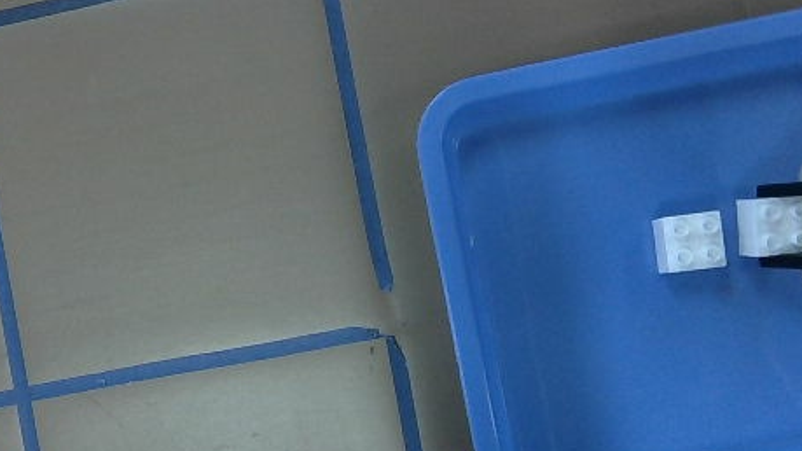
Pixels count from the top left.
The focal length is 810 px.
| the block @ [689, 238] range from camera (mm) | 462 |
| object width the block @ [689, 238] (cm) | 3.6 |
